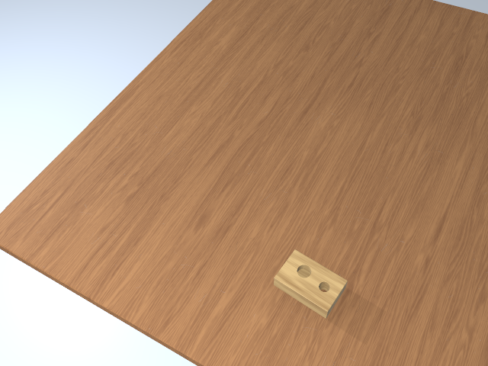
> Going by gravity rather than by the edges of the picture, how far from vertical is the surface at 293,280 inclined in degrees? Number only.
90
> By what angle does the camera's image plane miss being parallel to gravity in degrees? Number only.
54
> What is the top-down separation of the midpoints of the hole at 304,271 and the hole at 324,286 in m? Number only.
0.04
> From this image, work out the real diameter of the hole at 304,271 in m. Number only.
0.02
